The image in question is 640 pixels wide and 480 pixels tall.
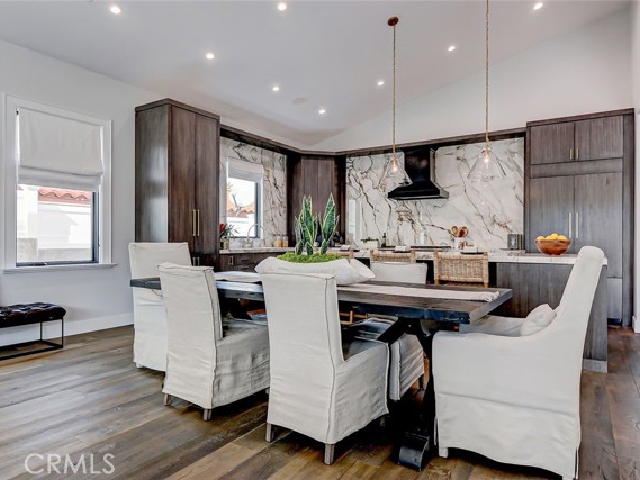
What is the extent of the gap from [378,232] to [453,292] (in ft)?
15.2

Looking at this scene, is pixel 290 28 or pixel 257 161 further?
pixel 257 161

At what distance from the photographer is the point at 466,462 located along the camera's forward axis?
1.84 meters

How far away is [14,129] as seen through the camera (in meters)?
3.83

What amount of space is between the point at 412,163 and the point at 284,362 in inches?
192

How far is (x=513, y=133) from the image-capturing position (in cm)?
547

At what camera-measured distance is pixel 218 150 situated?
505cm

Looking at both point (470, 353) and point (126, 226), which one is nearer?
point (470, 353)

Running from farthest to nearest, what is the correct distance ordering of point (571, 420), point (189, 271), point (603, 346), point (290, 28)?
point (290, 28) → point (603, 346) → point (189, 271) → point (571, 420)

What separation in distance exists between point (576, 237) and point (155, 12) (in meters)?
5.26

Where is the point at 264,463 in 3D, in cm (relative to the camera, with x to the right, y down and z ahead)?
(-25, 103, 183)

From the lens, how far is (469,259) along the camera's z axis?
3.33m

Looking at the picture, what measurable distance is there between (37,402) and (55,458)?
0.82 m

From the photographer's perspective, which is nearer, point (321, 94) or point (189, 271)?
point (189, 271)

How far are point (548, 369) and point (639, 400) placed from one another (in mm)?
1436

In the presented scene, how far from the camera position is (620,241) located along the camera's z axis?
4665mm

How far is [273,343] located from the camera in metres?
2.03

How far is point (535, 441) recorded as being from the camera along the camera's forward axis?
1.69 m

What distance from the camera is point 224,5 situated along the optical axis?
149 inches

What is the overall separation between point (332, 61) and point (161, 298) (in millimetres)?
3578

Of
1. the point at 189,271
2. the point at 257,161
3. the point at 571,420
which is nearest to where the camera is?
the point at 571,420

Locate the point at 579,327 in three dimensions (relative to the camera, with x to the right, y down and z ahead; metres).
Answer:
(1.09, 0.37, 1.64)

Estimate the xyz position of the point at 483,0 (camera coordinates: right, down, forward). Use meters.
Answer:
(1.80, -2.64, 4.34)
